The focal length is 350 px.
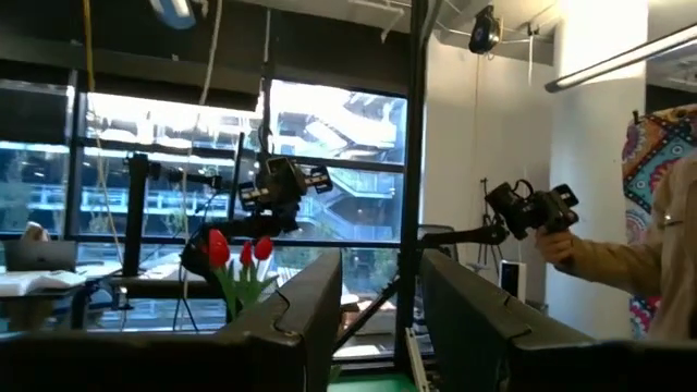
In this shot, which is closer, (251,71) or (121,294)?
(121,294)

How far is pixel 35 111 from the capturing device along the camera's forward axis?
2749 mm

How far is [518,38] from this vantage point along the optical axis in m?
3.50

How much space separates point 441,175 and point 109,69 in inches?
121.36

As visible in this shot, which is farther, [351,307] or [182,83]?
[182,83]

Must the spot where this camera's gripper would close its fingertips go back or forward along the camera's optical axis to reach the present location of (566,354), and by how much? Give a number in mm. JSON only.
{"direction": "back", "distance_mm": 64}

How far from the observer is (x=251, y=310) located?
6.5cm

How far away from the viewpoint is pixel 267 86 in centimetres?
330.6

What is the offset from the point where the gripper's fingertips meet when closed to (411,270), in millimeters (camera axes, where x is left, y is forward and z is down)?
(-133, 744, 152)

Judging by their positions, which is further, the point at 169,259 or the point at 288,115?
the point at 288,115

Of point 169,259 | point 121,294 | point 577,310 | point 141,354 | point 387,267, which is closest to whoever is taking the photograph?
point 141,354

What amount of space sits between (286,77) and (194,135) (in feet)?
3.28

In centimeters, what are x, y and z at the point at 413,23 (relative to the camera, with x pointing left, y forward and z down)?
(-15.4, 87.8, -44.1)

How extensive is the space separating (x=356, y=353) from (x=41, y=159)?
3.19 meters

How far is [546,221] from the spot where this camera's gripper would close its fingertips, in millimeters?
825

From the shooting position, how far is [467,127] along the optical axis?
140.04 inches

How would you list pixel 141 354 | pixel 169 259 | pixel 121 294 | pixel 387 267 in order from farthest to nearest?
pixel 387 267 > pixel 169 259 > pixel 121 294 > pixel 141 354

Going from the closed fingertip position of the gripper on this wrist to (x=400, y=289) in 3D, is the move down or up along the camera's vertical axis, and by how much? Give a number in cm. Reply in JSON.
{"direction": "down", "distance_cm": 19.7}

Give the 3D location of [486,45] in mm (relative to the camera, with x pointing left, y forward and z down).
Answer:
(-1214, 3165, -1395)

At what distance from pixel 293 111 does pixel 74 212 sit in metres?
2.06

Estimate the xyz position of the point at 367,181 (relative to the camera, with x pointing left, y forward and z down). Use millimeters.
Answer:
(-170, 3801, -198)

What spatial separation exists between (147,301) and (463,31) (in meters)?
3.59

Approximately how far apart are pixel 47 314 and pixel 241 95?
214.9cm

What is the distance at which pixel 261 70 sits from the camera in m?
3.25

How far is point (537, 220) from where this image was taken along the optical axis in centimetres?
82.4

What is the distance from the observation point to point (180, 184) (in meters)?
1.34

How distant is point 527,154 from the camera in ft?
11.95
